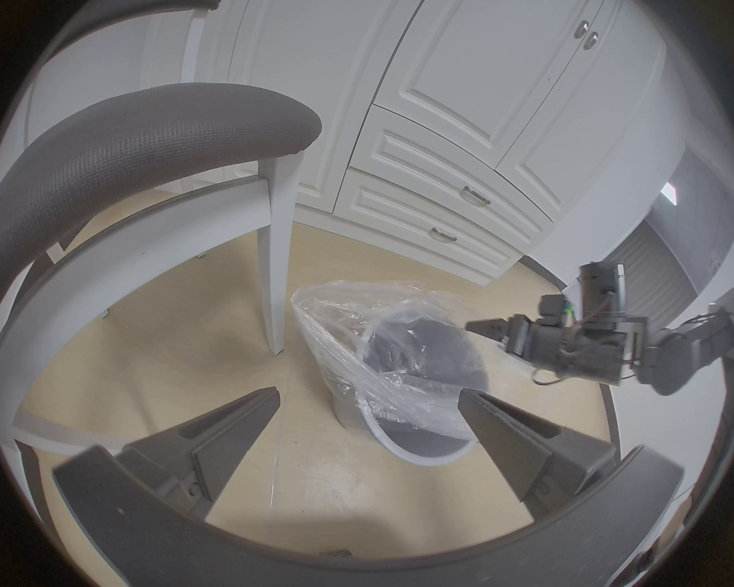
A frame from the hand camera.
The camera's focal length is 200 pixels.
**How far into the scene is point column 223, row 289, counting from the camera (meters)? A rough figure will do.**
Roughly 0.44 meters from the viewpoint.

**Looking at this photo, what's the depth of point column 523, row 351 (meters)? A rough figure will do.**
Its depth is about 0.19 meters.

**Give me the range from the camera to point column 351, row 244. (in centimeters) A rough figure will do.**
It's roughly 72 centimeters from the lens.

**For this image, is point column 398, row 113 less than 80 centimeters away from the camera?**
Yep.

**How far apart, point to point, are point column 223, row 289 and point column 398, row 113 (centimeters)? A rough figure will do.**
Just about 63 centimeters.

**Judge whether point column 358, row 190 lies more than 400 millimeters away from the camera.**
Yep.

